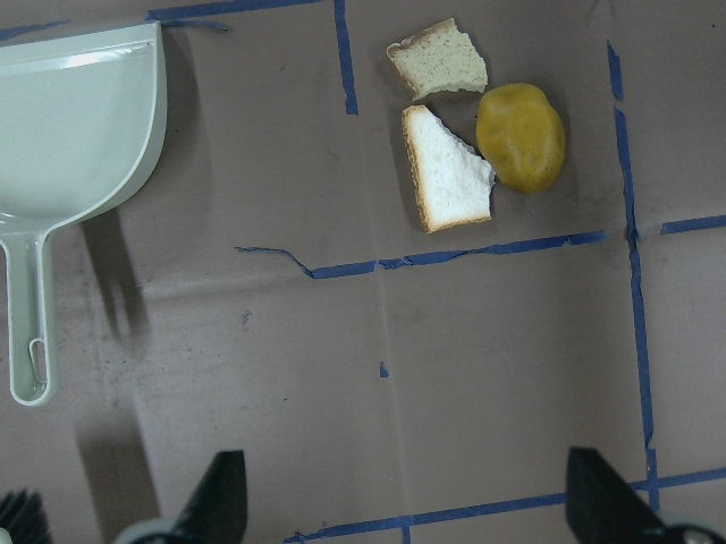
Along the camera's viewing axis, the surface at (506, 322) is 48.1 centimetres out.
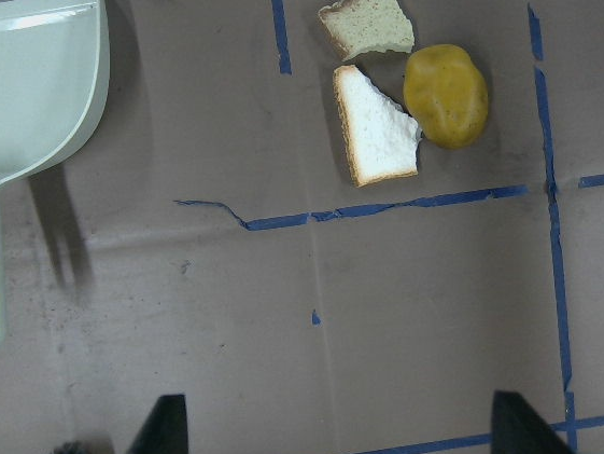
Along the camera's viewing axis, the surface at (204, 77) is 45.8 centimetres out.
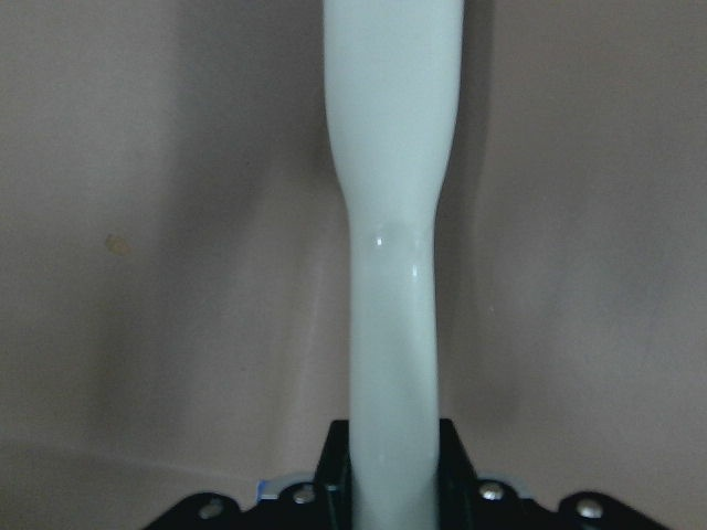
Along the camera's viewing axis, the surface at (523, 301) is 20.4 centimetres out.
